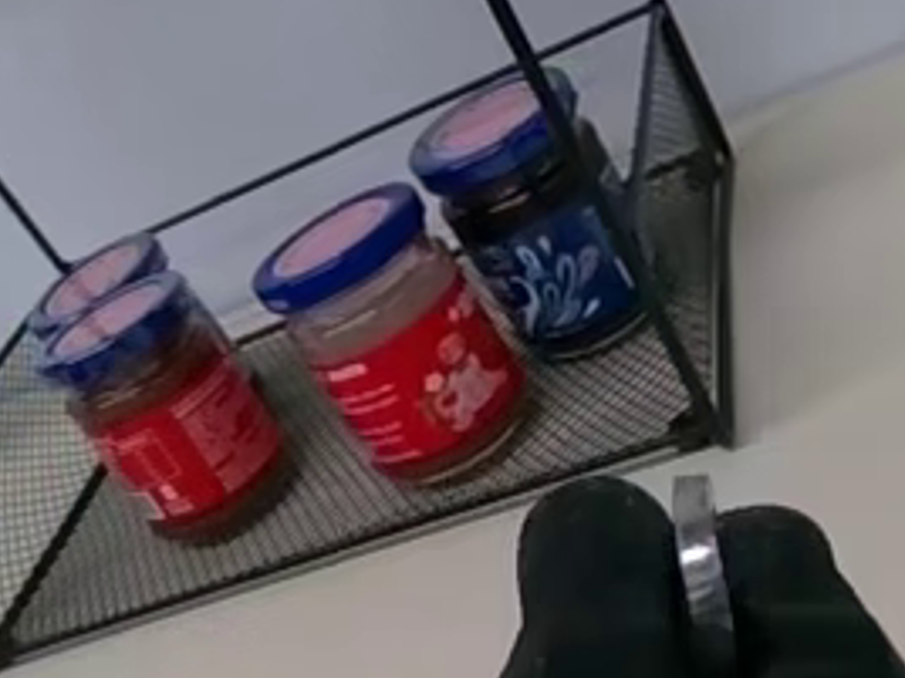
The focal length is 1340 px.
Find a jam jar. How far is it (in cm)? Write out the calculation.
Position in the image: (393, 332)
Opposite edges: (319, 217), (482, 457)
Size in the image = √((482 - 319)² + (457 - 217)²) = 290 px
True size ≈ 9.1 cm
Depth = focal length × true size / size in the image = 1340 × 9.1 / 290 = 42.0 cm
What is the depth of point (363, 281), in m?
0.391
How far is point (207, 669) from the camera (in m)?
0.417
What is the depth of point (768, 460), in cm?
36.2
